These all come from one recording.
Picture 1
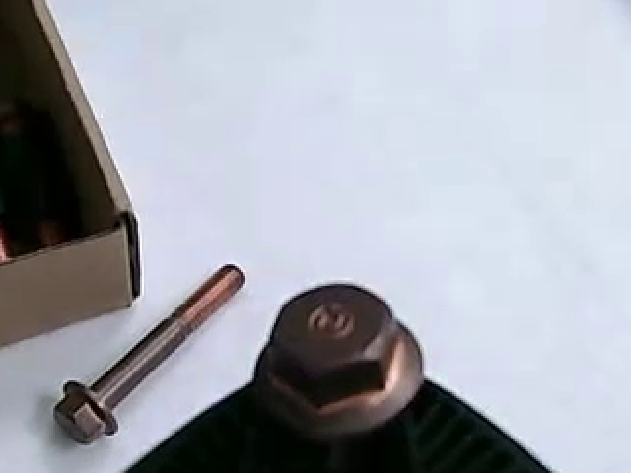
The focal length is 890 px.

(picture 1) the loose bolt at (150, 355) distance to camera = 0.286 metres.
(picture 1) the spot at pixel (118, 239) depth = 0.272 metres.
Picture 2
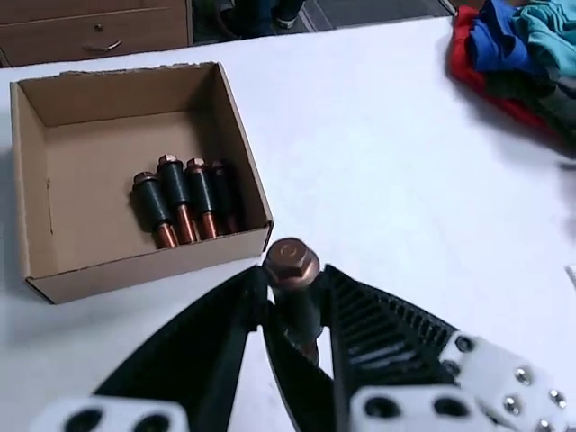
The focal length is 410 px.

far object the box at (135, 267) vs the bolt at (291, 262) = The box.
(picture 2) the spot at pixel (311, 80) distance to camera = 0.427 metres.
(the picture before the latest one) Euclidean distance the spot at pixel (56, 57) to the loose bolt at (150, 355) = 0.101 metres.
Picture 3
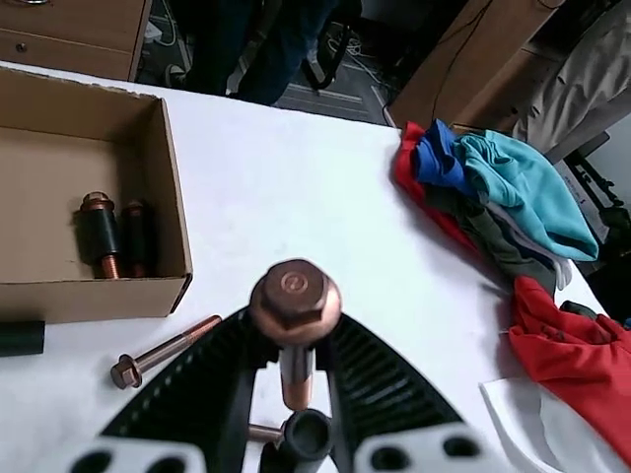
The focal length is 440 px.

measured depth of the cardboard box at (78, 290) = 0.240 metres.
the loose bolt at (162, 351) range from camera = 0.268 metres.
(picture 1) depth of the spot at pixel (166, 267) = 0.318 metres.
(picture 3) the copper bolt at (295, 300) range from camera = 0.113 metres.
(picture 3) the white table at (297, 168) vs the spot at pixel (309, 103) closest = The white table at (297, 168).
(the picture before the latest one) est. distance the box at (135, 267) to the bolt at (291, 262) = 0.185 metres.
